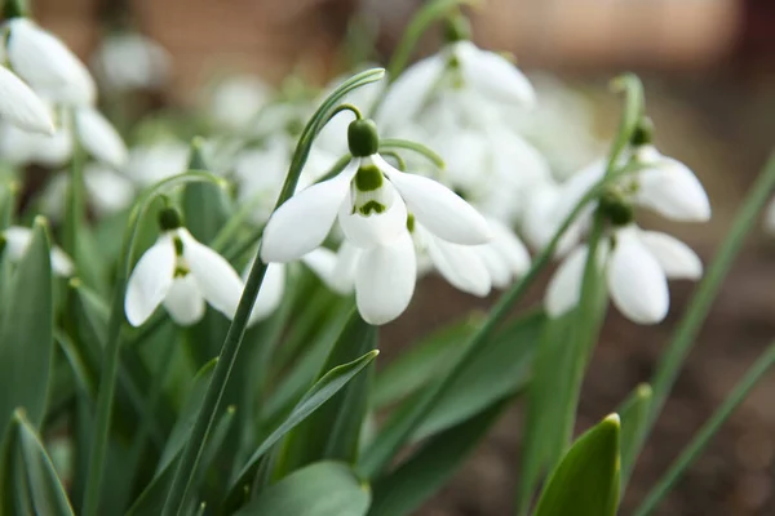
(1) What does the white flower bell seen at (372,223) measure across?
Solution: Looks like 37 mm.
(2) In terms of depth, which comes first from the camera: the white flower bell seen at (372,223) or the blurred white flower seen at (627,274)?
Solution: Closer: the white flower bell
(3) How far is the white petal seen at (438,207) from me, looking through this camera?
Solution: Roughly 226 mm.
